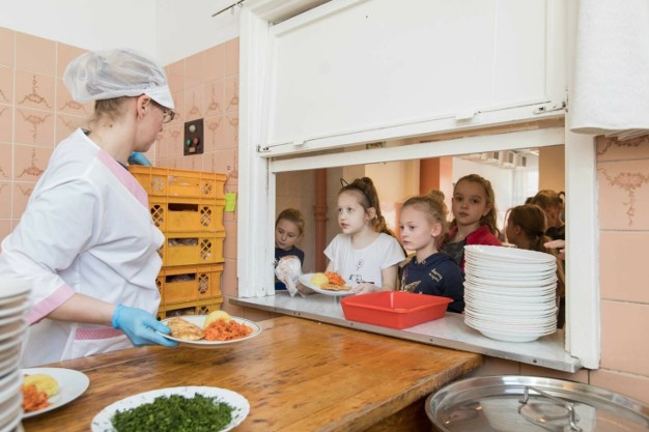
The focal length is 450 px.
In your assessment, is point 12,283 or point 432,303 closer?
point 12,283

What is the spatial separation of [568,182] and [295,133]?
3.63 feet

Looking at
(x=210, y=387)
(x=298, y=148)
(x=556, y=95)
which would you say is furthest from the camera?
(x=298, y=148)

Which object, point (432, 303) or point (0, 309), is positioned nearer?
point (0, 309)

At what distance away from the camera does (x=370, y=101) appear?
1.70 metres

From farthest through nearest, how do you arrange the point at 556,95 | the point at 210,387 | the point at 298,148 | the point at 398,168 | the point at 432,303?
the point at 398,168 → the point at 298,148 → the point at 432,303 → the point at 556,95 → the point at 210,387

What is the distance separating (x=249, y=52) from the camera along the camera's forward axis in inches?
83.2

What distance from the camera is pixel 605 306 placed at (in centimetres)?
120

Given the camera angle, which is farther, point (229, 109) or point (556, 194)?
point (556, 194)

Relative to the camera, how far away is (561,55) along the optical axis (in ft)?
4.12

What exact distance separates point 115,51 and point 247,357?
1.09m

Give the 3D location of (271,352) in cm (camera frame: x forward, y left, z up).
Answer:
(134, 16, -41)

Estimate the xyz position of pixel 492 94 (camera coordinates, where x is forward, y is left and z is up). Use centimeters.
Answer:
(139, -52, 37)

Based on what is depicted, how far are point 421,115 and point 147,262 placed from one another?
106 cm

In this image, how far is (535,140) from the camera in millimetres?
1335

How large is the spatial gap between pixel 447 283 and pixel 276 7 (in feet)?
4.71

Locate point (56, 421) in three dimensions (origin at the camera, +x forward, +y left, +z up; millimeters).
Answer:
(880, 523, -401)

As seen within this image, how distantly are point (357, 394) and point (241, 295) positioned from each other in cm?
120

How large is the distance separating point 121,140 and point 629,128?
4.66 ft

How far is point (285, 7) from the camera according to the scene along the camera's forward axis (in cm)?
201

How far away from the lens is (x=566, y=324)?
1.25m

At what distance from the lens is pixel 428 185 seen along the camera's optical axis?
13.7ft

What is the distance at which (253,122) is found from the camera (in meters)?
2.11
